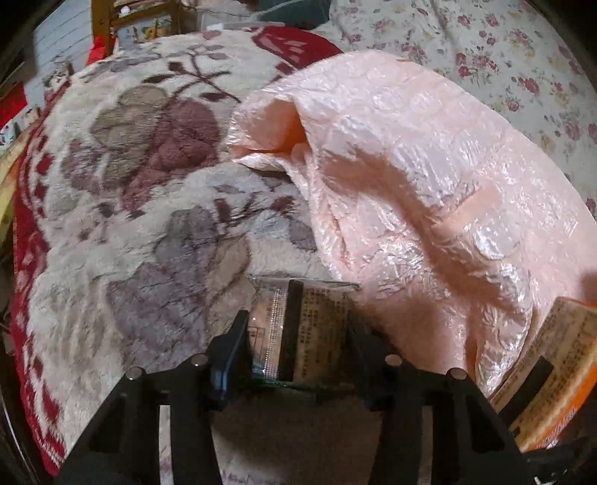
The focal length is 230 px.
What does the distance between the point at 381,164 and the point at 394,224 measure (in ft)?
0.139

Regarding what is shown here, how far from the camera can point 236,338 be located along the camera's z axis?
0.297 ft

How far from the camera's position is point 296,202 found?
17.8cm

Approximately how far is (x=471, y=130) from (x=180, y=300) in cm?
25.4

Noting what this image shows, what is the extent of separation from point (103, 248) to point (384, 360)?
0.619ft

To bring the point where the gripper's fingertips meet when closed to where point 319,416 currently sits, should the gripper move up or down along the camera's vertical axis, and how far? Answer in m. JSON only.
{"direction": "down", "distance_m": 0.048}

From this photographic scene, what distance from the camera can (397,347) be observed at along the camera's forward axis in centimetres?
11.9

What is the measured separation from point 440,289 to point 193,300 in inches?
5.54

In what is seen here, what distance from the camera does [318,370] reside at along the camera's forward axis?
0.094m

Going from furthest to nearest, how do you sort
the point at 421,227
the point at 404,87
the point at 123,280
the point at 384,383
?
the point at 404,87 > the point at 123,280 > the point at 421,227 > the point at 384,383

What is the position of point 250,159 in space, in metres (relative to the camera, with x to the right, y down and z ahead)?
(-0.043, -0.093, 0.200)

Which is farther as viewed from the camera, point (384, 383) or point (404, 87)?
point (404, 87)

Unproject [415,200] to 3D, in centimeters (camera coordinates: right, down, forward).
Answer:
(5.2, -2.4, 8.7)

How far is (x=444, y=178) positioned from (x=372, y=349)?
7.5 cm

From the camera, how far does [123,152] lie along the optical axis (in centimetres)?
15.6

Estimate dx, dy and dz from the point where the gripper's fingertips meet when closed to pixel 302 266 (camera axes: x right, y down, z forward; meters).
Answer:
(0.005, -0.029, 0.019)

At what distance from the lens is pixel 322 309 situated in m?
0.108

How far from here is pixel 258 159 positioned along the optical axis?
0.194 metres

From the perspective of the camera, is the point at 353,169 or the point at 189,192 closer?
the point at 353,169

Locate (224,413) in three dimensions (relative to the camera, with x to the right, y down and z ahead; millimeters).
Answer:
(-36, 79, 92)

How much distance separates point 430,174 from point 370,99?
0.134 m

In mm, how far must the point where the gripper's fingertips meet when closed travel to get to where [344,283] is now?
35

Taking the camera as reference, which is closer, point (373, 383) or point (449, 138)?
point (373, 383)

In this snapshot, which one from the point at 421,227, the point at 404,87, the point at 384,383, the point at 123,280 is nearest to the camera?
the point at 384,383

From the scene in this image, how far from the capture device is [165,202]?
161mm

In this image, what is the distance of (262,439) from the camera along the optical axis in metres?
0.088

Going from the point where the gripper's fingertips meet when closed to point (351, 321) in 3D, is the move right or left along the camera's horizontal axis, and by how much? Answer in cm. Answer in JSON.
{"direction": "right", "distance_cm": 2.7}
